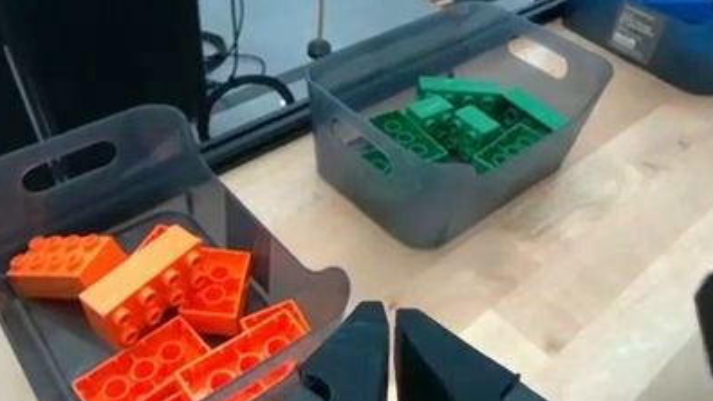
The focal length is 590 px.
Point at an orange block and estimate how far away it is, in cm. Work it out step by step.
Position in the image: (64, 262)
Edges: (66, 235), (66, 298)
Span in pixels = 298 - 235 = 63 px
True span ~ 3.6 cm
Depth = focal length * true span / span in pixels = 590 * 3.6 / 63 = 33.7 cm
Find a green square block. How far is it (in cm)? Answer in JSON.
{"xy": [520, 107], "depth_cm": 44.6}
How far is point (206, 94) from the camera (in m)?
1.71
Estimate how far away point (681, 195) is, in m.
0.44
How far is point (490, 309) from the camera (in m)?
0.36
